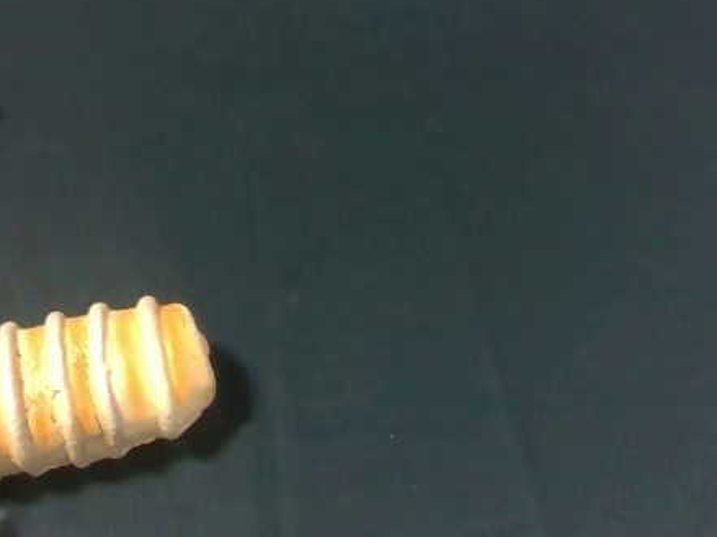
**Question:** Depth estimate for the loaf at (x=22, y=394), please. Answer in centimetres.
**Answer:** about 37.6 centimetres

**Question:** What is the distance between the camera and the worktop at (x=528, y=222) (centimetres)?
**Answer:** about 48.4 centimetres

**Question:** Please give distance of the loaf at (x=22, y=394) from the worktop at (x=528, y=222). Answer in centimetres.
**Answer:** about 24.8 centimetres

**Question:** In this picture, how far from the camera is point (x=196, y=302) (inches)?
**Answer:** about 17.9 inches

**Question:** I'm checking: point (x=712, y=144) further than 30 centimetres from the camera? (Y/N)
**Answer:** Y

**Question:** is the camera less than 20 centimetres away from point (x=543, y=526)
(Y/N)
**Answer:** N

